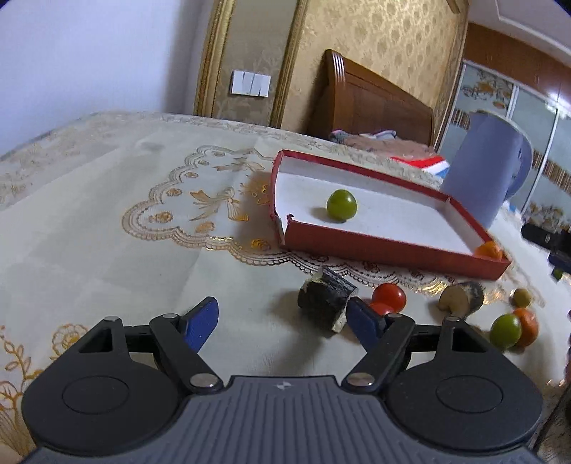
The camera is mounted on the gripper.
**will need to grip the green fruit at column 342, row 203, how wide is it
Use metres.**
0.035 metres

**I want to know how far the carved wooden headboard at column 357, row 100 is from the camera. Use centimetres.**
129.3 centimetres

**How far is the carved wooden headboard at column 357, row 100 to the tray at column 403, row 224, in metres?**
1.228 metres

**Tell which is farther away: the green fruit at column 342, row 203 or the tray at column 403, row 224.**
The tray

